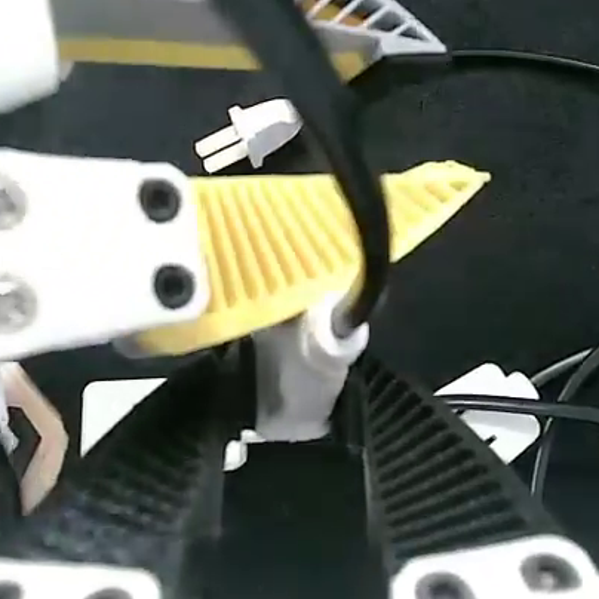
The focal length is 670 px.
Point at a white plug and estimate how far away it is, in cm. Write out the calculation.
Position in the image: (264, 126)
Edge pixels: (228, 114), (264, 155)
Apparent size = √((264 − 228)² + (155 − 114)²) = 55 px
Physical size ≈ 2.0 cm
Distance from the camera = focal length × physical size / apparent size = 670 × 2.0 / 55 = 24.4 cm
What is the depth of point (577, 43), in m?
0.269
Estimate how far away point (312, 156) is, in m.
0.257
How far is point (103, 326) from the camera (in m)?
0.074
